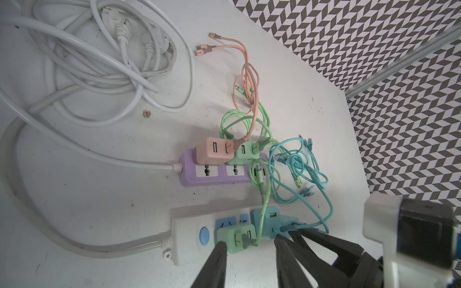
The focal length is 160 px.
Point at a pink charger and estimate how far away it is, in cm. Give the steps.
Position in the image: (212, 154)
Edges: (195, 151), (234, 151)
Apparent span = 234 − 195 = 39 px
Actual span ≈ 5.2 cm
Depth = focal length × actual span / apparent span = 160 × 5.2 / 39 = 21.3 cm
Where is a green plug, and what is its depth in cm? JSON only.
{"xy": [235, 237], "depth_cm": 20.3}
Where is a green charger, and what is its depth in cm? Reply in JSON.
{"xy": [245, 152], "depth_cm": 23.6}
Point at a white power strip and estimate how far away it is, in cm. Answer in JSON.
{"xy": [190, 239], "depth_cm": 20.5}
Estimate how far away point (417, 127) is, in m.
0.623
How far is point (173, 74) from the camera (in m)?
0.285
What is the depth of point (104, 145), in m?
0.202
